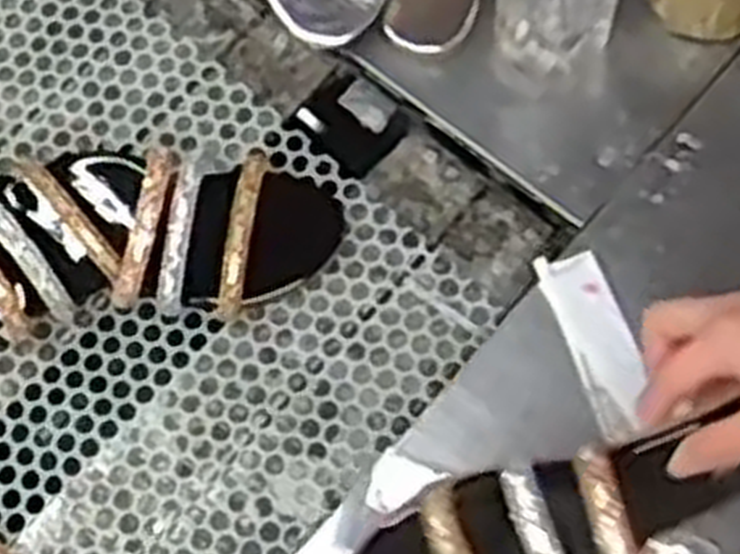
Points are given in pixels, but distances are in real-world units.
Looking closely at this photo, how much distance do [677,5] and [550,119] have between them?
103 mm

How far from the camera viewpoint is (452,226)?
0.798 m

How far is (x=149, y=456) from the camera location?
76.2cm

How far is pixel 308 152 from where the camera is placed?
0.814m

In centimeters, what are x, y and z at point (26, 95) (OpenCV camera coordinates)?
(-22.9, -12.1, 84.4)

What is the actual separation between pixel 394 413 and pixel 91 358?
0.626ft

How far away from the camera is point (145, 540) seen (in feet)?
2.458

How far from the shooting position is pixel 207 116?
826 millimetres

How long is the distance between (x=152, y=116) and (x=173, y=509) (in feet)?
0.840

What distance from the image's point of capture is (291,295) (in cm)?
78.8

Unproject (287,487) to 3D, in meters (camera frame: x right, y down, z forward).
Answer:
(-0.049, 0.125, 0.754)

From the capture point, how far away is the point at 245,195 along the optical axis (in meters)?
0.765

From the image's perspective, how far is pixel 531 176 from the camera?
0.767m

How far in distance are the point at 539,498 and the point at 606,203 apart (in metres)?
0.254

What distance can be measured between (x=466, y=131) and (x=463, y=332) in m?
0.125

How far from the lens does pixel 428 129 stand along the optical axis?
0.814m

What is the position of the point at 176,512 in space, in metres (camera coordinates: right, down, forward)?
(-0.114, 0.139, 0.753)

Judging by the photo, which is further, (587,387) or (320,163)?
(320,163)

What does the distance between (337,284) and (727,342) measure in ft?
0.985
